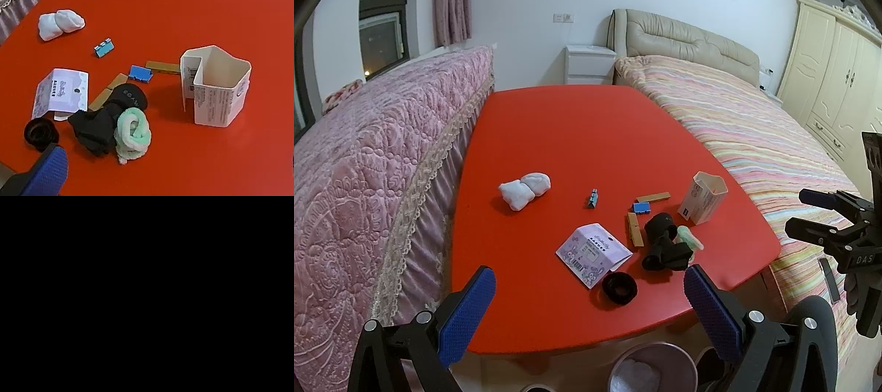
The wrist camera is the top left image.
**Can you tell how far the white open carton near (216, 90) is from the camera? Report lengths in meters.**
The camera is 0.225 m from the white open carton near (216, 90).

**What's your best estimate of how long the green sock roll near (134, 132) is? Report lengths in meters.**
0.050 m.

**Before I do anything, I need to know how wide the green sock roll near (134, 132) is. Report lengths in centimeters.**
Somewhere near 3.4 cm.

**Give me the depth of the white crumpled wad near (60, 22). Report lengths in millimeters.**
I'd say 366 mm.

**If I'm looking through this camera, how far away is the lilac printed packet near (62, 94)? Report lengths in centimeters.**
The depth is 29.1 cm.

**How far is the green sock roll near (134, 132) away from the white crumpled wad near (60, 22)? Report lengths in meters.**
roughly 0.223 m

